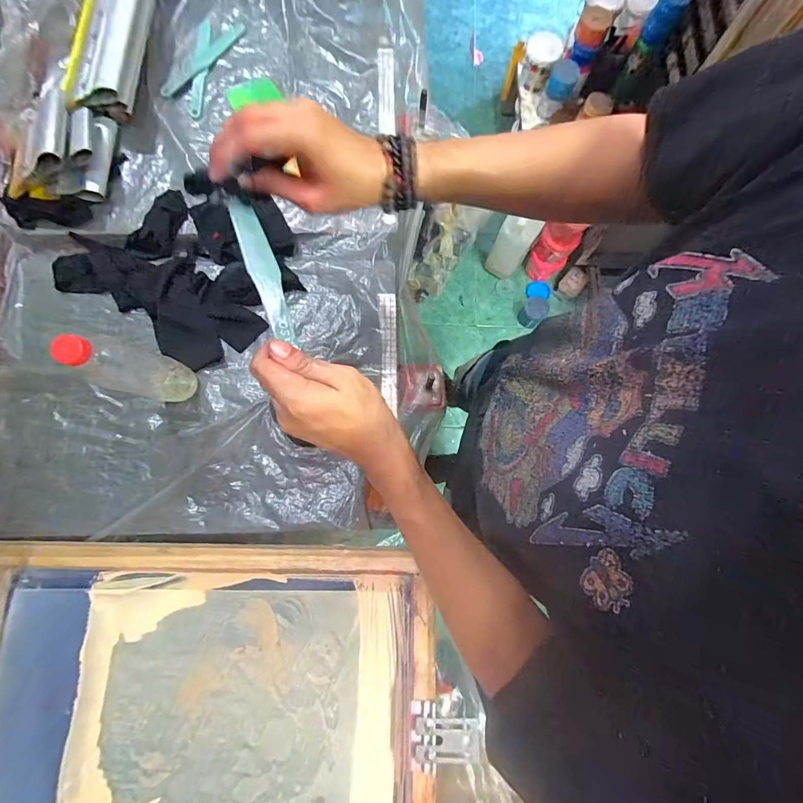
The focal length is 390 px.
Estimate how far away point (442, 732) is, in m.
0.50
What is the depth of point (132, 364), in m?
0.50
